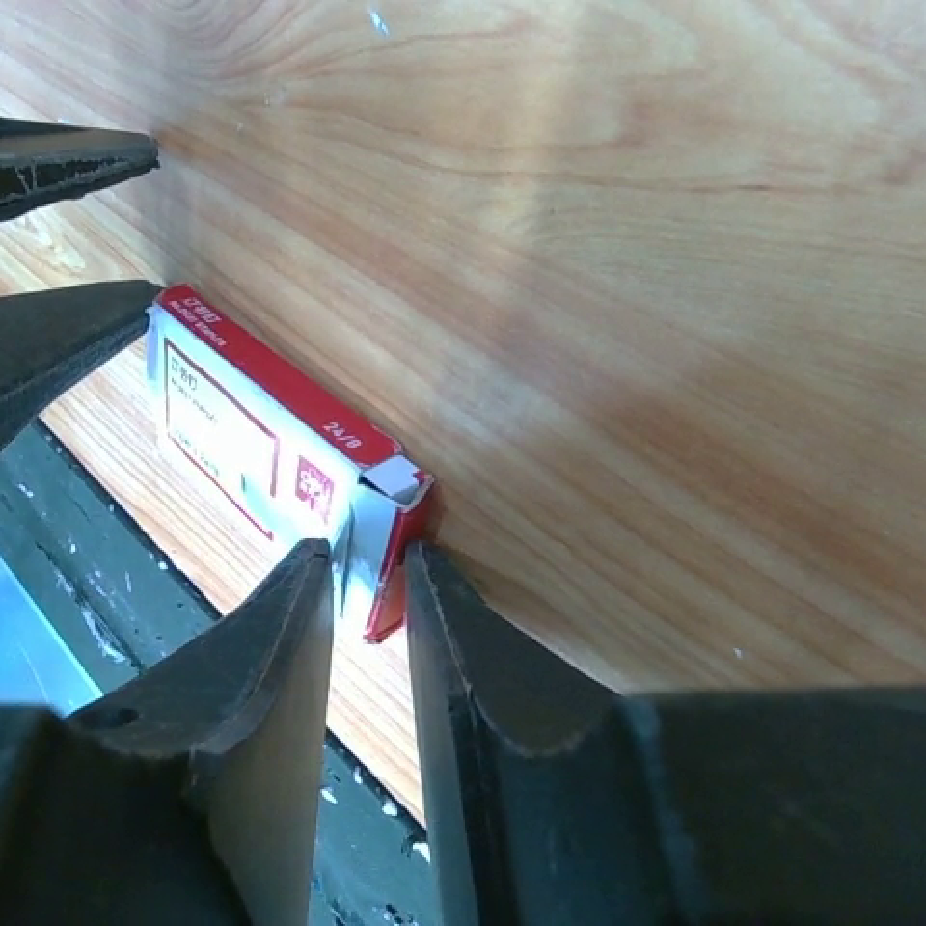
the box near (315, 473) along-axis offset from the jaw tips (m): 0.011
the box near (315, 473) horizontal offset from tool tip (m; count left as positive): 0.005
